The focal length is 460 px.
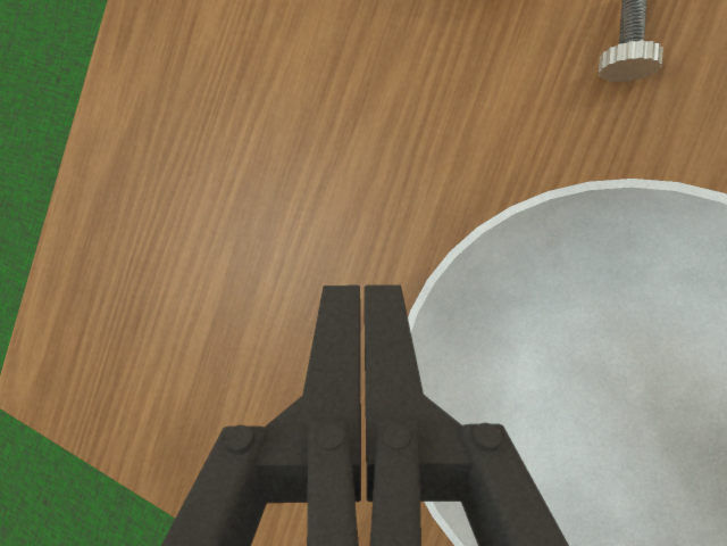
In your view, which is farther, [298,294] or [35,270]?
[35,270]

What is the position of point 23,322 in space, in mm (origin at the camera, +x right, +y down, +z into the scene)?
(-234, 34, 319)

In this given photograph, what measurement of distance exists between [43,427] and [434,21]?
351 millimetres

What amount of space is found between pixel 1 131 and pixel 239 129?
60.76 inches

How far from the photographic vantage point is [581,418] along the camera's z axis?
0.210m

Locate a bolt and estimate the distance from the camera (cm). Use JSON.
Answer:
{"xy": [632, 48], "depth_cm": 19.0}

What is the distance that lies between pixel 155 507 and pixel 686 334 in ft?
4.382

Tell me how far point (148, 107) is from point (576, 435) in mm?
304

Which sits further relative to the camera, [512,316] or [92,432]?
[92,432]

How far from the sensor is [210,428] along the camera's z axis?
0.895ft

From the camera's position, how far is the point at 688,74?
0.204m

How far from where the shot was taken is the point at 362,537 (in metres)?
0.244

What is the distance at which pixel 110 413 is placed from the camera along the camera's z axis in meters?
0.295

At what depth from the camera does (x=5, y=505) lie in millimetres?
1349

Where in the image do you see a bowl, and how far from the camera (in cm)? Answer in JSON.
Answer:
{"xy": [593, 356], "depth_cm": 21.0}

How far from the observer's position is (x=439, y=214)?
23.6 cm

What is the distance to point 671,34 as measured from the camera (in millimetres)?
207

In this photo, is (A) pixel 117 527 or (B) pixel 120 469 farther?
(A) pixel 117 527

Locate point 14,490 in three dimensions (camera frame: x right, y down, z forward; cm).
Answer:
(-101.1, 63.0, 134.0)
